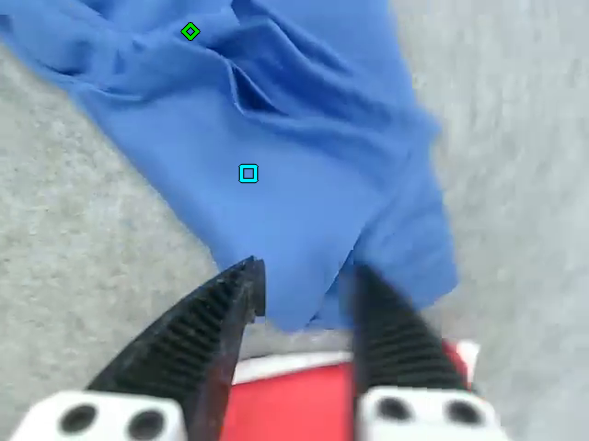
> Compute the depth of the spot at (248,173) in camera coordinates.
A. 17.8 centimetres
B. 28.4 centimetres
A. 17.8 centimetres
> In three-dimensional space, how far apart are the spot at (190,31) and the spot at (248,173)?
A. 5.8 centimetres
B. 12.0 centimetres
A. 5.8 centimetres
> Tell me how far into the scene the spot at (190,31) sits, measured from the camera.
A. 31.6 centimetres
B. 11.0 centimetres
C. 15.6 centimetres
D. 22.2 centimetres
C. 15.6 centimetres
